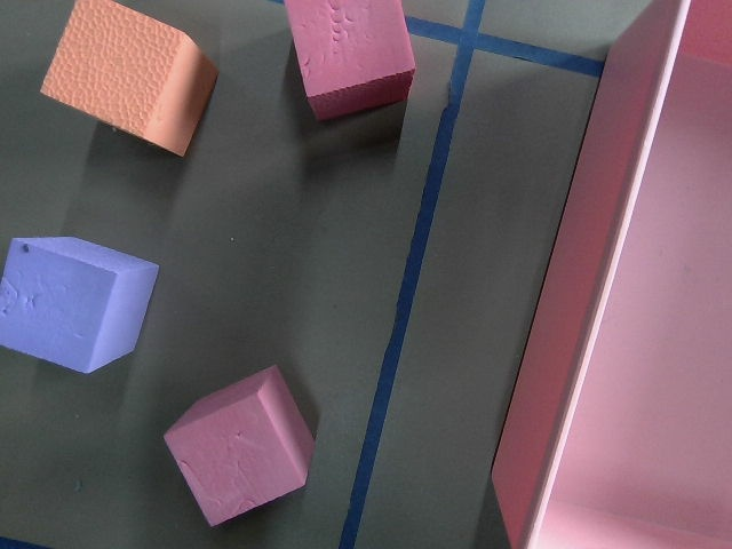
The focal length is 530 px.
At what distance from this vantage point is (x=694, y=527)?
0.353 meters

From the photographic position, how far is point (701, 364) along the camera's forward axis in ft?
1.133

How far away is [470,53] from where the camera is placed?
334 millimetres

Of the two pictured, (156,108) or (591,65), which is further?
(591,65)

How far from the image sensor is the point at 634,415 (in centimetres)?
34.8

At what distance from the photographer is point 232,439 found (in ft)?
0.967

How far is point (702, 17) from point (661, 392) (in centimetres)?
22.9

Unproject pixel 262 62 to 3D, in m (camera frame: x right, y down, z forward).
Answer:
(-0.066, -0.133, 0.335)

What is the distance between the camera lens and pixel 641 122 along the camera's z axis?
0.818 ft

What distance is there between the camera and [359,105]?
32.1 centimetres

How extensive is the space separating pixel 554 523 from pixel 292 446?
0.172 metres

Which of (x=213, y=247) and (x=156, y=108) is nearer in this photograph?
(x=156, y=108)

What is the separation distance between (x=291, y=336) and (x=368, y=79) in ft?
0.549

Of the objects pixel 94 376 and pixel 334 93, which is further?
pixel 94 376

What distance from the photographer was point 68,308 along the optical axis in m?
0.290

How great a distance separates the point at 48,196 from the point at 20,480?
193 millimetres

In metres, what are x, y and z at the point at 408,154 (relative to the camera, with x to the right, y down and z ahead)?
(0.027, -0.076, 0.339)

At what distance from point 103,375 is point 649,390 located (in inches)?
14.16

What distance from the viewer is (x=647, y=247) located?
340 mm

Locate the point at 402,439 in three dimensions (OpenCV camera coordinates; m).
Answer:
(0.023, 0.111, 0.352)

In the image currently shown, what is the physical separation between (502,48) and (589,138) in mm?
79
